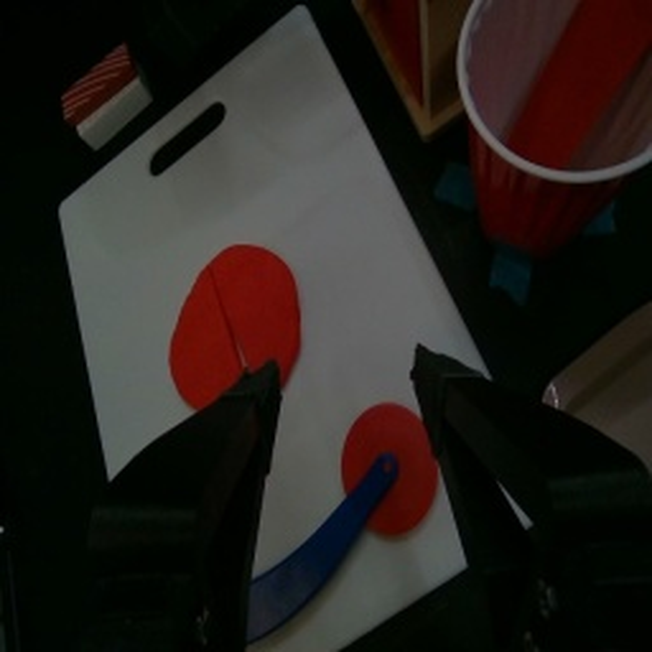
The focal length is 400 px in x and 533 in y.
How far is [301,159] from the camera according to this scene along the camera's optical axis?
1.144 ft

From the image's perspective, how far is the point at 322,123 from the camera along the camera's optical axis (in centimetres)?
35.2

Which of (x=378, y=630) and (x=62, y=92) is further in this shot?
(x=62, y=92)

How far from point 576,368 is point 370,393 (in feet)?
0.44

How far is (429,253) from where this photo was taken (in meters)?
0.30

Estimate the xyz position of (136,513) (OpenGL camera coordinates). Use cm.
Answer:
(-3.4, -2.5, -7.1)

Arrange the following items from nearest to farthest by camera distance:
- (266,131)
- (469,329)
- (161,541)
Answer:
(161,541) → (469,329) → (266,131)

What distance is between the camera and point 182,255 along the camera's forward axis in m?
0.36

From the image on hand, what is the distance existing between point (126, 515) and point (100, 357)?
33.0 cm

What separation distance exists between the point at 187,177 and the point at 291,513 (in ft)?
0.82

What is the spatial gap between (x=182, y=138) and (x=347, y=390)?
10.07 inches

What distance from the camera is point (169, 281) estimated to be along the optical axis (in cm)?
35.5

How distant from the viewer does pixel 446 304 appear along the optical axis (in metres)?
0.29

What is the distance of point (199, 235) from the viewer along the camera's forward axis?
358 millimetres

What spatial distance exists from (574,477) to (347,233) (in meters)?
0.26

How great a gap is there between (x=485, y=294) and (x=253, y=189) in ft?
0.67

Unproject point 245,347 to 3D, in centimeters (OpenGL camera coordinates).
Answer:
(-6.5, -1.4, -31.5)

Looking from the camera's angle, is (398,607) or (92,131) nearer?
(398,607)

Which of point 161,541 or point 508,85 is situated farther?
point 508,85

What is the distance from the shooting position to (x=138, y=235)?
0.38 metres

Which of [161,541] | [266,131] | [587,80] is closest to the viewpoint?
[161,541]

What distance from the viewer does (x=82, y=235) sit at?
0.40 m

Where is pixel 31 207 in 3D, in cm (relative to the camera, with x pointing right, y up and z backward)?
(-32.0, 9.4, -42.7)
